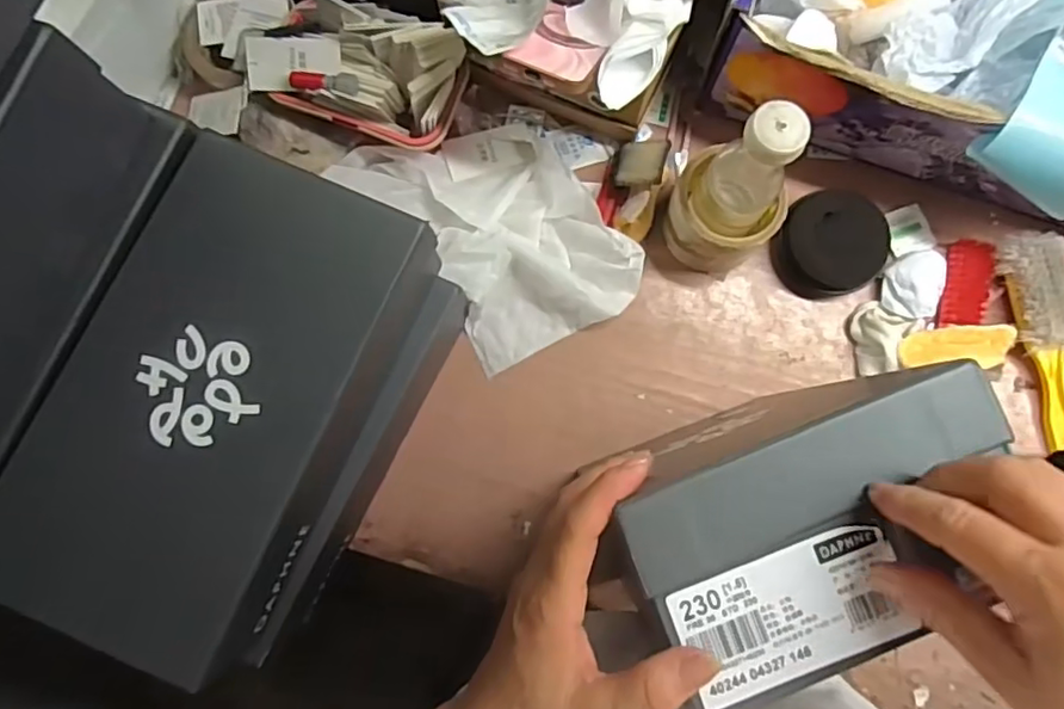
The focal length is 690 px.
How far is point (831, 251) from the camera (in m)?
0.61
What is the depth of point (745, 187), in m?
0.51
